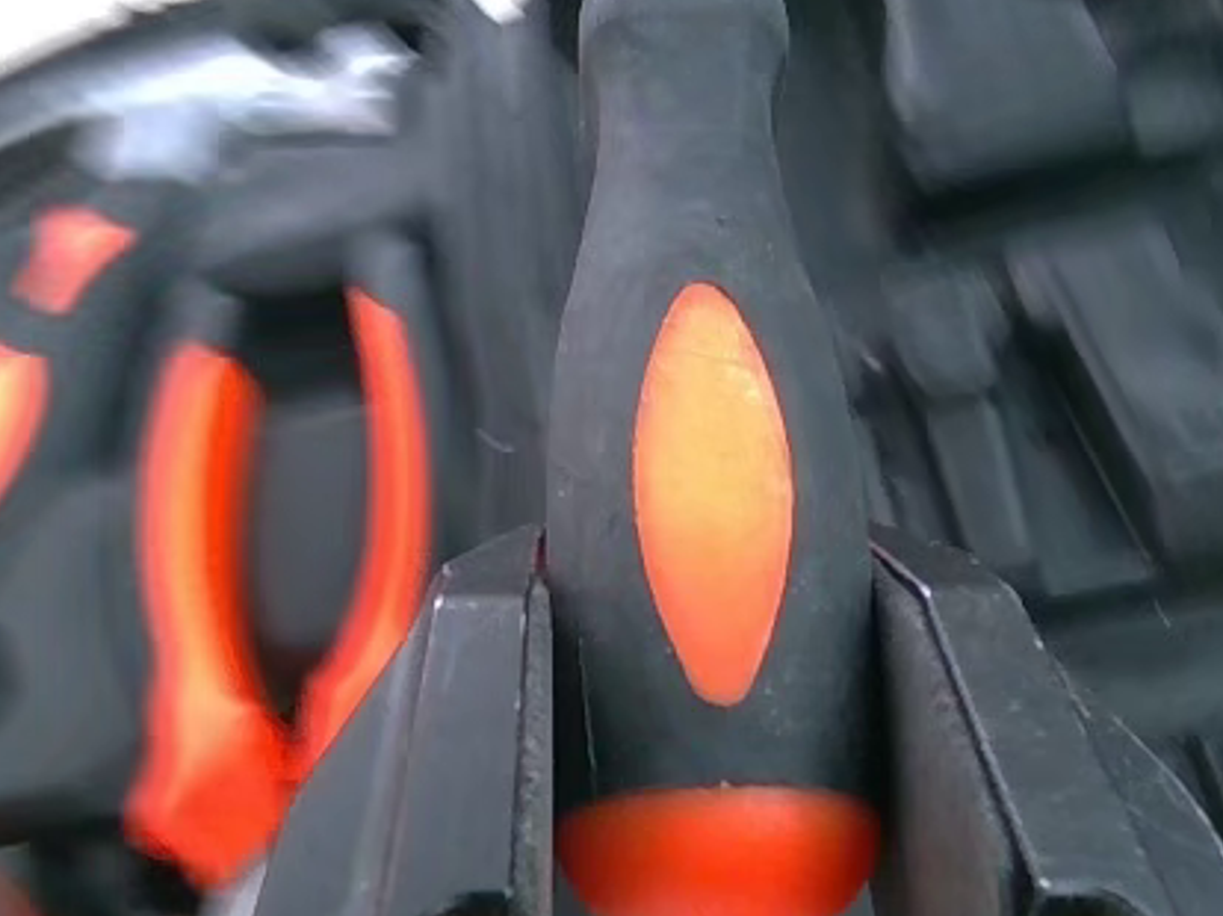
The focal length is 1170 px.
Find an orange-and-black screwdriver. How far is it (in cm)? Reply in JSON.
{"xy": [707, 400], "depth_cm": 8.1}
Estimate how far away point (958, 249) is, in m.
0.184
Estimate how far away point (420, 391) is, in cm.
17.9
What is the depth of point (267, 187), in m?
0.221
